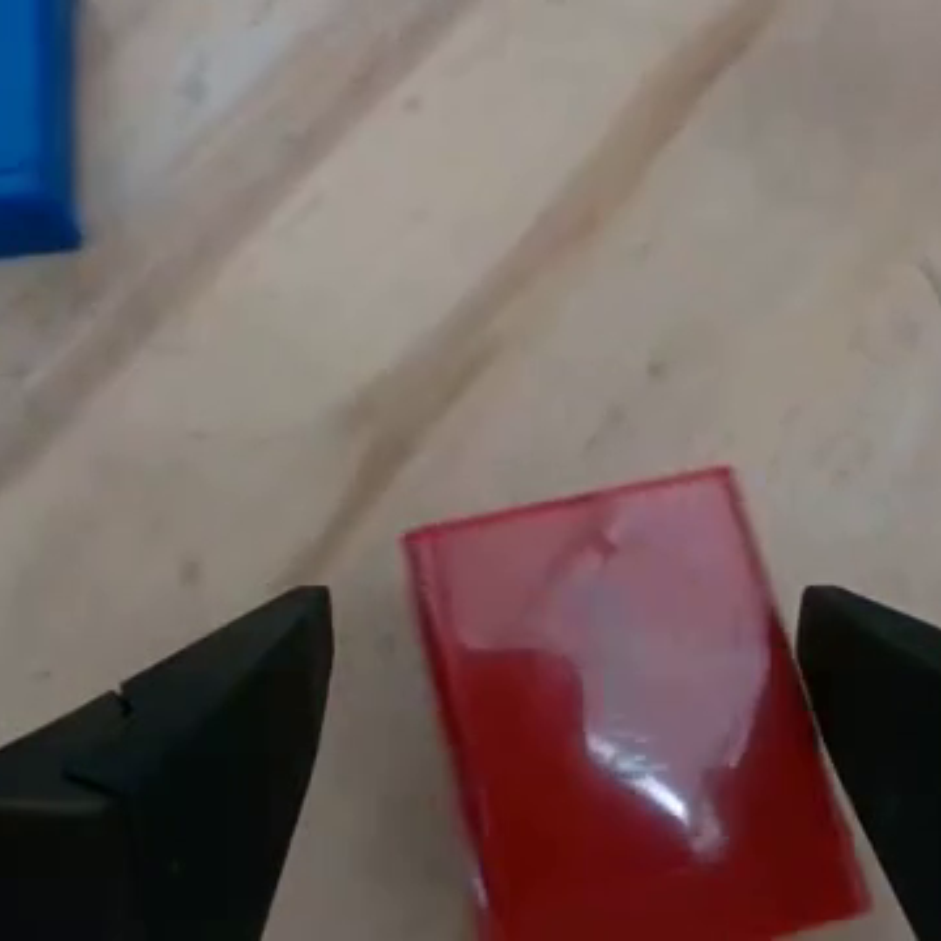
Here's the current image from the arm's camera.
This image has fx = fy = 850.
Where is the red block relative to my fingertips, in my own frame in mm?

Right by 8 millimetres, down by 4 millimetres and back by 8 millimetres

